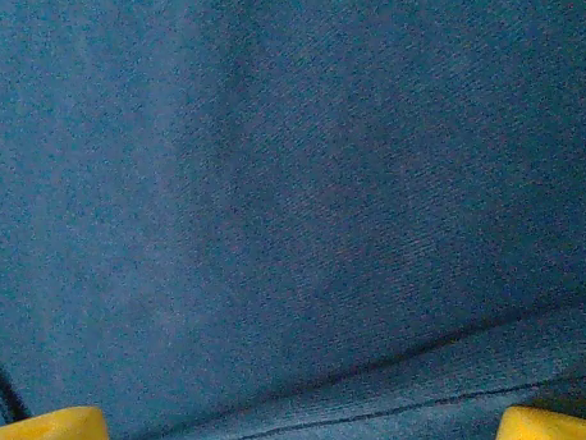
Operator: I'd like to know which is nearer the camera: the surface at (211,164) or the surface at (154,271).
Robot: The surface at (211,164)
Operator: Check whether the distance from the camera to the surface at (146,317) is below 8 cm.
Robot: No
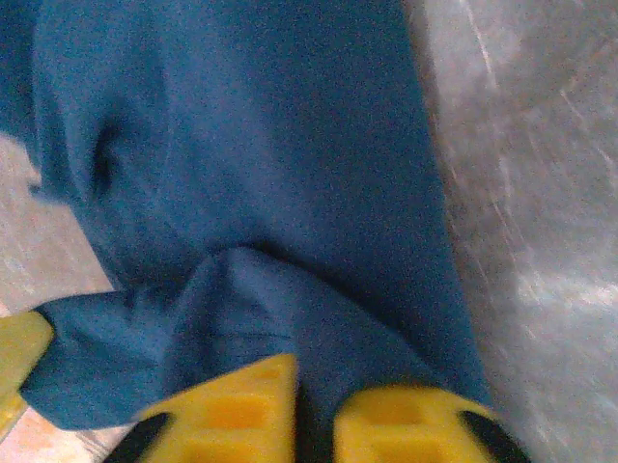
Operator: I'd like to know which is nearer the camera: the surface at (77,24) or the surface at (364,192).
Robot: The surface at (364,192)
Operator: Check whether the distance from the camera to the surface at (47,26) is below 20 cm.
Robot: Yes
